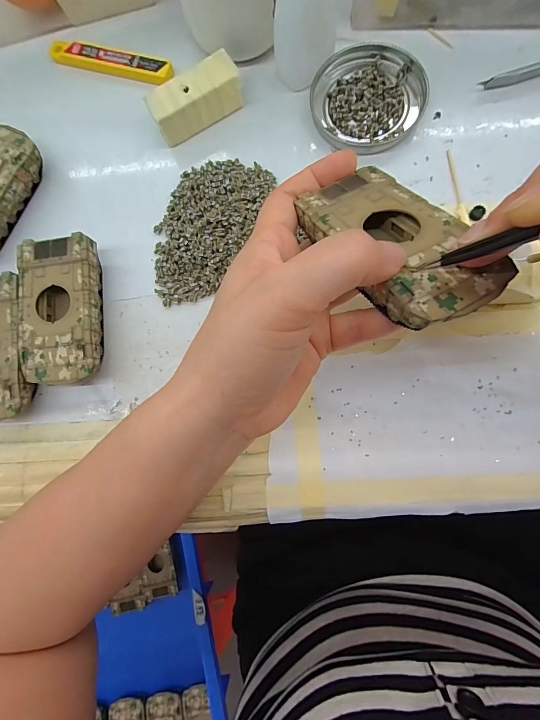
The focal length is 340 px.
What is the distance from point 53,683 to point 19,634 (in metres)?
0.031

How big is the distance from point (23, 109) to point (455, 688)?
481 mm

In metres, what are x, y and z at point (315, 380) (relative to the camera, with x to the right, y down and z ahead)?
(0.030, 0.014, 0.226)

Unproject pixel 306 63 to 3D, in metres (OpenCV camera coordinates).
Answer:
(0.025, -0.204, 0.234)

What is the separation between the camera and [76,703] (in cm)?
17.9

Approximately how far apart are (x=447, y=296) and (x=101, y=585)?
21.7cm

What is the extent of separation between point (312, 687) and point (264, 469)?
0.394 feet

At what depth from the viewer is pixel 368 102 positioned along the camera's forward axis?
24.3 centimetres

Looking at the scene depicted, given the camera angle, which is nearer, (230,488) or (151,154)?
(230,488)

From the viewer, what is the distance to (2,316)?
226 mm

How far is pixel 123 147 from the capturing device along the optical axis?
0.263 metres

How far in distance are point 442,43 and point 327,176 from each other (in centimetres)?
18.3

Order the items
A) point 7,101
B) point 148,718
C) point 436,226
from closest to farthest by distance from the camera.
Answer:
point 436,226 < point 7,101 < point 148,718

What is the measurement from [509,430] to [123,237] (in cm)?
29.1

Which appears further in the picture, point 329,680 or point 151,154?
point 151,154

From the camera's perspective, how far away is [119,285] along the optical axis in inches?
9.74

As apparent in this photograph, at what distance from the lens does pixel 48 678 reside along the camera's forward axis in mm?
173

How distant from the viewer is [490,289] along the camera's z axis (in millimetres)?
130

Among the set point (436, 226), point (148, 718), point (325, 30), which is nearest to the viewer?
point (436, 226)

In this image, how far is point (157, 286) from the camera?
24.5cm

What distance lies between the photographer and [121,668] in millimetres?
516

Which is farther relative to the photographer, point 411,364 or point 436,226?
point 411,364

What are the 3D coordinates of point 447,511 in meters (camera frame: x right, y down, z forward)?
(0.108, 0.092, 0.207)
